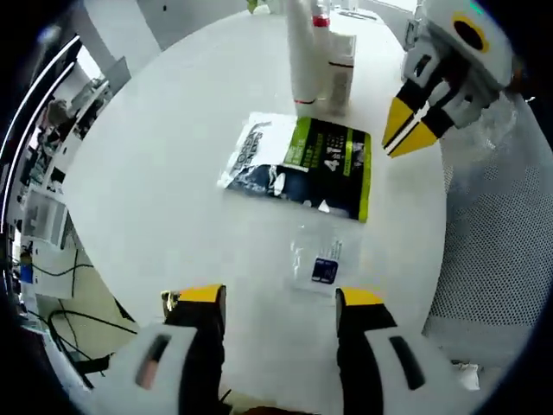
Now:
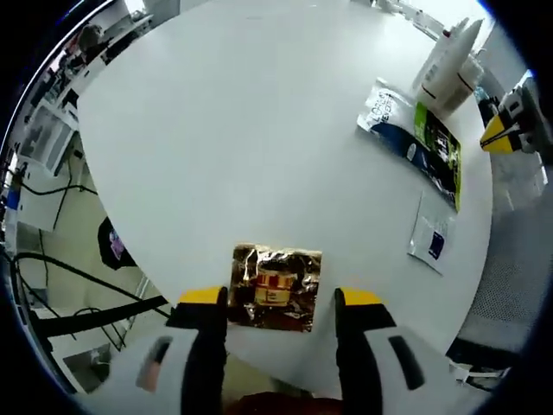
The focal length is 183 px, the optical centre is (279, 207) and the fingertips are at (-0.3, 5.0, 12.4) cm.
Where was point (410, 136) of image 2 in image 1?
[278, 166]
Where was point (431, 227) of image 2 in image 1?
[313, 255]
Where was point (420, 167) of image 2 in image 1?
[292, 197]
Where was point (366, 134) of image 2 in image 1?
[231, 189]
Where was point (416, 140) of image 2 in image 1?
[285, 168]
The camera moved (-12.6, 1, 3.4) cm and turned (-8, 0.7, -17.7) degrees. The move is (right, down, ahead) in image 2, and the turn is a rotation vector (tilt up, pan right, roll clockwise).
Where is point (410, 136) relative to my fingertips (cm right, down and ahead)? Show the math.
In image 1: (278, 166)
Lens distortion: too large to triangulate
Depth by eye: about 14.7 cm
Right of the camera: about 14.1 cm
Down from the camera: about -7.7 cm
From the fingertips = (right, down, depth) - fingertips = (14.1, -7.7, 14.7) - (-0.3, 5.0, 12.4) = (14.4, -12.7, 2.3) cm
Is that point where the fingertips would close? no
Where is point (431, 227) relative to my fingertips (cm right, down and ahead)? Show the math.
In image 1: (313, 255)
Lens distortion: too large to triangulate
Depth by eye: about 13.0 cm
Right of the camera: about 14.7 cm
Down from the camera: about 1.9 cm
From the fingertips = (right, down, depth) - fingertips = (14.7, 1.9, 13.0) - (-0.3, 5.0, 12.4) = (15.0, -3.1, 0.6) cm
Is that point where the fingertips would close? no
